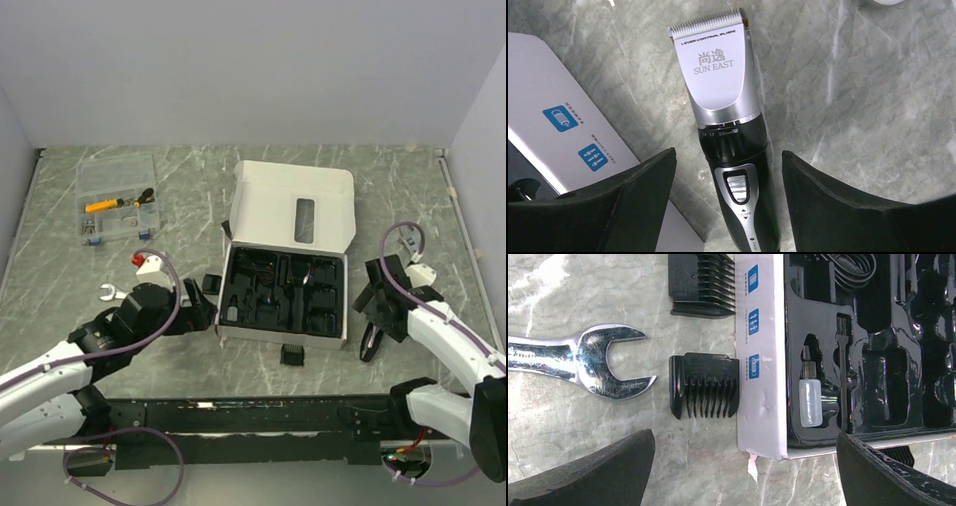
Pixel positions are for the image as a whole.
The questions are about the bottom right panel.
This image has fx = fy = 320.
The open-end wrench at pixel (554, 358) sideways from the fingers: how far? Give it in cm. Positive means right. -10.9
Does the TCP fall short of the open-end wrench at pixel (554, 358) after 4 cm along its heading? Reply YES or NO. YES.
